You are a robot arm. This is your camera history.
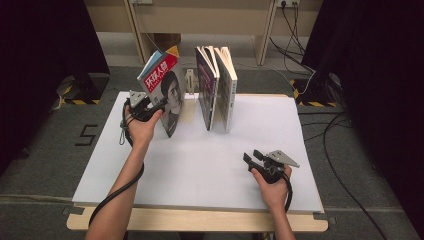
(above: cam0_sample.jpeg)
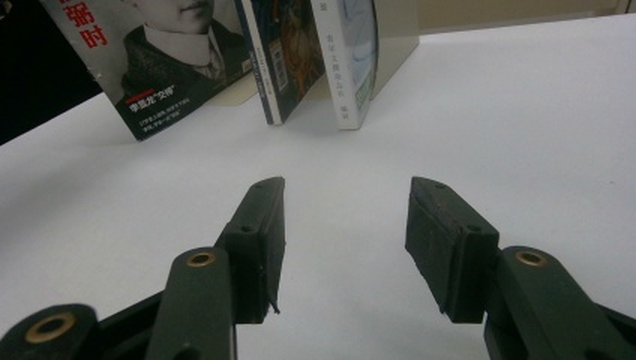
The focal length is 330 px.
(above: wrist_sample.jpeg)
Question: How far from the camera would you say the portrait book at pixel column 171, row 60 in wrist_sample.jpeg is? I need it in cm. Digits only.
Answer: 33.4

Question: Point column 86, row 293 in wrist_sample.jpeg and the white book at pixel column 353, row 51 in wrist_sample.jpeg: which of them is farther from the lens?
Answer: white book at pixel column 353, row 51 in wrist_sample.jpeg

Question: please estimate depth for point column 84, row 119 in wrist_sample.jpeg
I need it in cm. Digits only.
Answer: 44.4

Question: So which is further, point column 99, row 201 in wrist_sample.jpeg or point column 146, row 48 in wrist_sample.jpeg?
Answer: point column 146, row 48 in wrist_sample.jpeg

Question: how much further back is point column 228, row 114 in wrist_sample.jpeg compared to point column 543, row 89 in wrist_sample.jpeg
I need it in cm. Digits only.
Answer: 10.1

